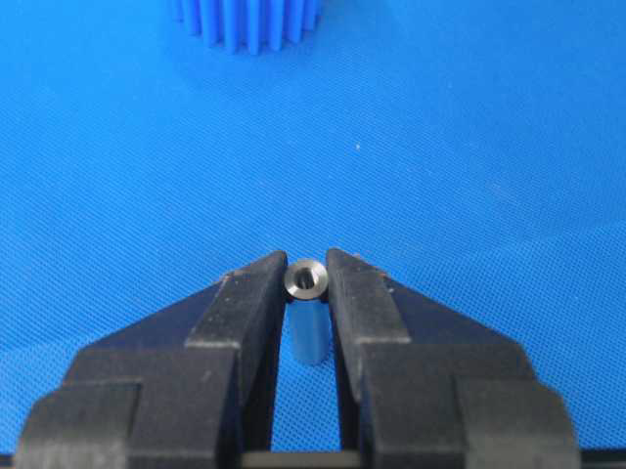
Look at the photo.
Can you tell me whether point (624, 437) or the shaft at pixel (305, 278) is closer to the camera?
the shaft at pixel (305, 278)
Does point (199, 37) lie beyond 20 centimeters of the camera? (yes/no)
yes
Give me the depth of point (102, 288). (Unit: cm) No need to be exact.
20 centimeters
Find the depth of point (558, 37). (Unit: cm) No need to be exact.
28 centimeters
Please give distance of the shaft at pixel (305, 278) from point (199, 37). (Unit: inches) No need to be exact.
6 inches
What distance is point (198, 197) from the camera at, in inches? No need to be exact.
9 inches
